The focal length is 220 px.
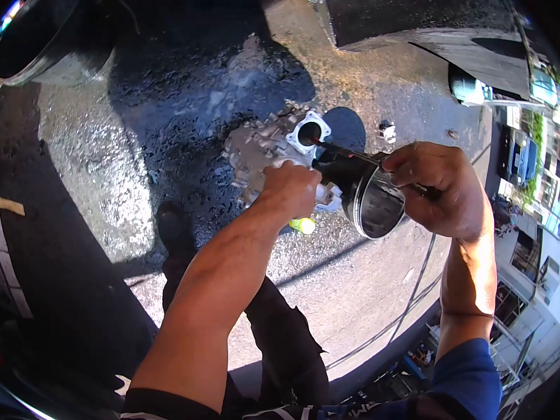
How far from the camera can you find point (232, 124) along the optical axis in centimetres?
70.8

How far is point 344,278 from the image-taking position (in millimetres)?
1376

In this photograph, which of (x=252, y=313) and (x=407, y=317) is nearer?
(x=252, y=313)

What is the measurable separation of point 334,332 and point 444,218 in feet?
6.460

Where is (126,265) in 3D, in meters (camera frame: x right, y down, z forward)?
(-0.643, 0.230, 0.713)

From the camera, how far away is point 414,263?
190.3cm

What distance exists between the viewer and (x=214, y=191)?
76.8 centimetres

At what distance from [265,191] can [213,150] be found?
470 mm

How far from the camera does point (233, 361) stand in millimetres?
1316

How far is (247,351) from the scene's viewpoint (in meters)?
1.321

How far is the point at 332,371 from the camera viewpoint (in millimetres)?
2431

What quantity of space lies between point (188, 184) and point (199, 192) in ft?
0.169

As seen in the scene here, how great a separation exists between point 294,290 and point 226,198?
716 millimetres

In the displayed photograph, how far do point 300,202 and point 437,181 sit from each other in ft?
0.694

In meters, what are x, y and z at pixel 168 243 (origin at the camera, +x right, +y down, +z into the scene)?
(-0.438, 0.130, 0.763)

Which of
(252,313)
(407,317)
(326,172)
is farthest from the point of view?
(407,317)

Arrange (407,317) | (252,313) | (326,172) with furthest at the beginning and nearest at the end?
(407,317) > (326,172) > (252,313)

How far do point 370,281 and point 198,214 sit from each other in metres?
1.421

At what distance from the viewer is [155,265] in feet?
2.521

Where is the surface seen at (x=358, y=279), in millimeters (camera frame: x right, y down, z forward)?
(591, 505, 1459)

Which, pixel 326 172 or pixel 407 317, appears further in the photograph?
pixel 407 317

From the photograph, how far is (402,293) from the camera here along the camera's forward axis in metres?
2.136
